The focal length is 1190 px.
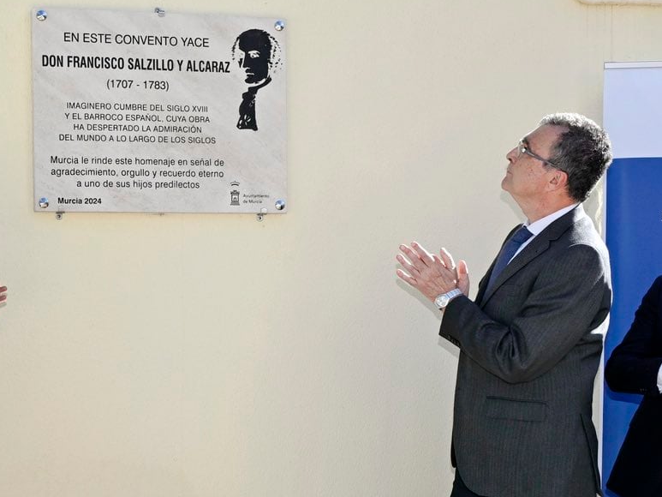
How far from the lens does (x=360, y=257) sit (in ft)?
13.9

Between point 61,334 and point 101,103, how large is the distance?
757 mm

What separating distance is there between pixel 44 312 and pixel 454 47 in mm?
1717

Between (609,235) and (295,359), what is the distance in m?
1.21

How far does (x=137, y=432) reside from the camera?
3.90 meters

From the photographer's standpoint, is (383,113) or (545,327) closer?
(545,327)

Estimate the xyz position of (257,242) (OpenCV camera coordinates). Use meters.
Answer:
(-0.25, -0.02, 4.08)

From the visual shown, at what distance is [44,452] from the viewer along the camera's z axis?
377 cm

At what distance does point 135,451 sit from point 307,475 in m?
0.63

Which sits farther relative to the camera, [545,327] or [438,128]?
[438,128]

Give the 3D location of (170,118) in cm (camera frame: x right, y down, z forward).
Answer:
(-53, -43, 394)

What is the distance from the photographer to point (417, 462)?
4319 mm

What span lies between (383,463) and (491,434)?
706 millimetres

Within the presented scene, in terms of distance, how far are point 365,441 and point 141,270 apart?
102 cm

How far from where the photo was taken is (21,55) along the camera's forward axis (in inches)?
148

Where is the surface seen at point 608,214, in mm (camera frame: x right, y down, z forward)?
(956, -108, 4480)

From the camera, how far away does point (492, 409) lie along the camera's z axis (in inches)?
144

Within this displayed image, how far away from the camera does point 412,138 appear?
4331 mm

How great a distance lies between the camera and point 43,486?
376cm

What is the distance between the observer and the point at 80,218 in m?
3.83
